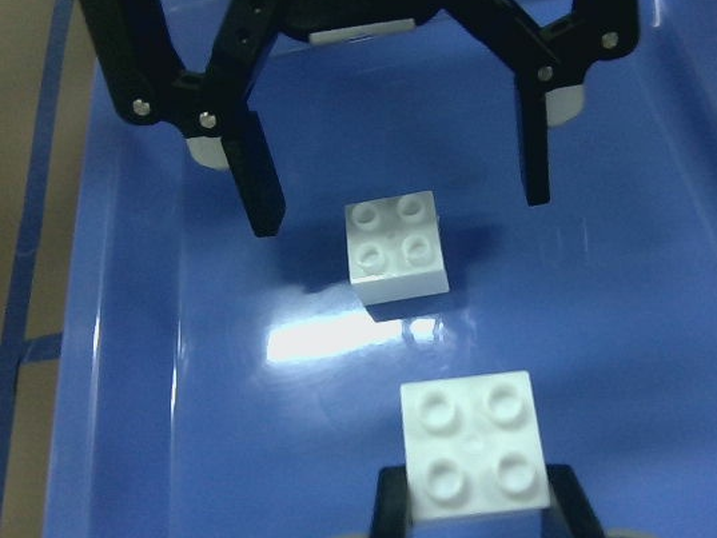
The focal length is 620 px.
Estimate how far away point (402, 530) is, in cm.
12.6
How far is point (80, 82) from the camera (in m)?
0.285
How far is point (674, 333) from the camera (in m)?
0.202
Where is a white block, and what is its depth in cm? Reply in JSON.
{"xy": [475, 462], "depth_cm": 13.4}
